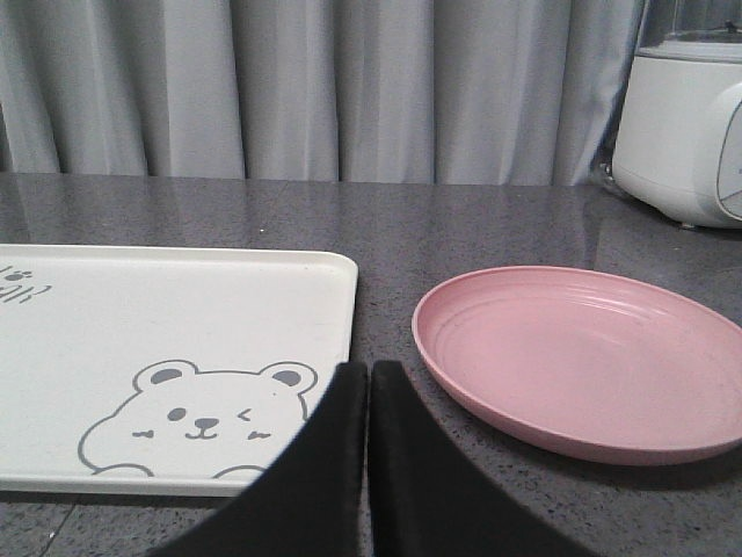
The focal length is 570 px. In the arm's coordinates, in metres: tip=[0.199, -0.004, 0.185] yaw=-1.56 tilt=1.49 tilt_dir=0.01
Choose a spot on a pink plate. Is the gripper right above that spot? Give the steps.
Pink plate: at (594, 366)
Where the gripper would land: below the picture
Error right in the picture ≈ 0.137 m
Error up in the picture ≈ 0.189 m
Picture right, in the arm's axes = (cos(yaw), sin(yaw)) = (cos(-1.56), sin(-1.56)) = (0.011, -1.000)
Picture up, in the arm's axes = (-sin(yaw), cos(yaw)) = (1.000, 0.011)
Move = error right × picture right + error up × picture up = 0.137 × (0.011, -1.000) + 0.189 × (1.000, 0.011) = (0.191, -0.135) m
Target = tip + move = (0.199, -0.004) + (0.191, -0.135) = (0.390, -0.139) m
Length of the move = √(0.191² + (-0.135)²) = 0.234 m
Lined up (within 0.02 m)? 0.234 ≥ 0.02, so no
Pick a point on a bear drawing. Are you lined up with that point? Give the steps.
Bear drawing: at (189, 422)
Where the gripper would land: below the picture
Error right in the picture ≈ -0.091 m
Error up in the picture ≈ 0.135 m
Picture right, in the arm's axes = (cos(yaw), sin(yaw)) = (cos(-1.56), sin(-1.56)) = (0.011, -1.000)
Picture up, in the arm's axes = (-sin(yaw), cos(yaw)) = (1.000, 0.011)
Move = error right × picture right + error up × picture up = -0.091 × (0.011, -1.000) + 0.135 × (1.000, 0.011) = (0.134, 0.092) m
Target = tip + move = (0.199, -0.004) + (0.134, 0.092) = (0.333, 0.088) m
Length of the move = √(0.134² + 0.092²) = 0.163 m
Lined up (within 0.02 m)? 0.163 ≥ 0.02, so no
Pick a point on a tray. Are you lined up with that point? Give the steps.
Tray: at (164, 370)
Where the gripper would land: below the picture
Error right in the picture ≈ -0.118 m
Error up in the picture ≈ 0.182 m
Picture right, in the arm's axes = (cos(yaw), sin(yaw)) = (cos(-1.56), sin(-1.56)) = (0.011, -1.000)
Picture up, in the arm's axes = (-sin(yaw), cos(yaw)) = (1.000, 0.011)
Move = error right × picture right + error up × picture up = -0.118 × (0.011, -1.000) + 0.182 × (1.000, 0.011) = (0.181, 0.120) m
Target = tip + move = (0.199, -0.004) + (0.181, 0.120) = (0.380, 0.116) m
Length of the move = √(0.181² + 0.120²) = 0.217 m
Lined up (within 0.02 m)? 0.217 ≥ 0.02, so no
